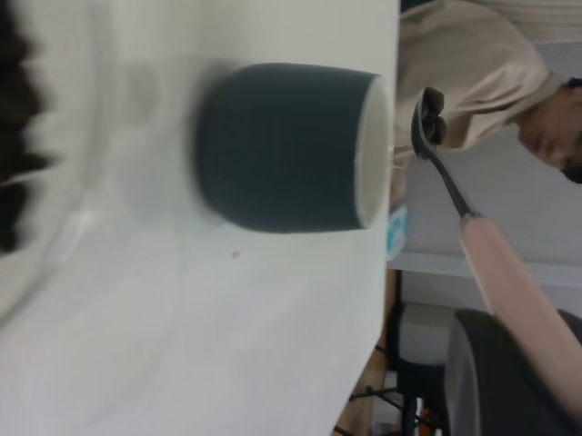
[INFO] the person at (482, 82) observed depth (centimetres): 105.0
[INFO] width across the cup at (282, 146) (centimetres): 11.4
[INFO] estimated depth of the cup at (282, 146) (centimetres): 26.3
